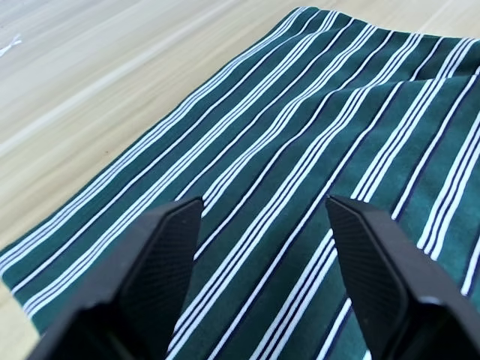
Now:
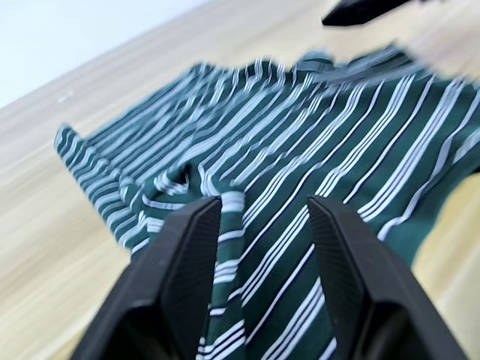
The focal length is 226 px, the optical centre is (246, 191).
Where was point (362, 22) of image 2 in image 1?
out of view
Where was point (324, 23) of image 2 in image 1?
out of view
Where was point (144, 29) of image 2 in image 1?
out of view
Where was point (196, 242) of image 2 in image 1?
on the gripper
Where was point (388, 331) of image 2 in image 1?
on the gripper
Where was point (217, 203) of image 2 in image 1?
on the gripper
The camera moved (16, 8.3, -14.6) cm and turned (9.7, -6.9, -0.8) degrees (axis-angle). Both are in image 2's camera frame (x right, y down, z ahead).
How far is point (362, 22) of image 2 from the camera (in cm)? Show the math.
Match in image 1: out of view, so can't triangulate
Depth ≈ 18.2 cm
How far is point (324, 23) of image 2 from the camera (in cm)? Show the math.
Match in image 1: out of view, so can't triangulate
Depth ≈ 19.6 cm
